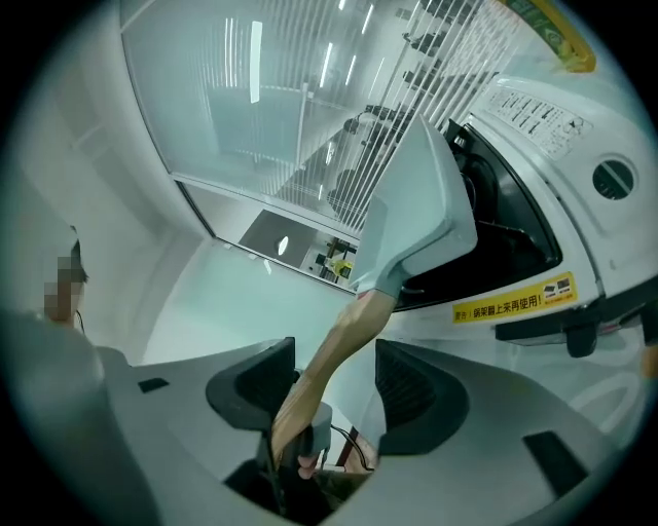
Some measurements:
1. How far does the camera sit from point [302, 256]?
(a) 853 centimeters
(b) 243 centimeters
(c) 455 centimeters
b
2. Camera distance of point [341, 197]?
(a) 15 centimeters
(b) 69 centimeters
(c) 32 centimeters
b
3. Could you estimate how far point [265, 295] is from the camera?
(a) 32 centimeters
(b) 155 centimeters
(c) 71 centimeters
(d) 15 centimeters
b
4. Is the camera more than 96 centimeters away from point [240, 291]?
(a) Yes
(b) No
a
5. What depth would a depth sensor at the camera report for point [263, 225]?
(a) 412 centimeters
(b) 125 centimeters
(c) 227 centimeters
c
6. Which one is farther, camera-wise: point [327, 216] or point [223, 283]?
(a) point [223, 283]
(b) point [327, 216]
a
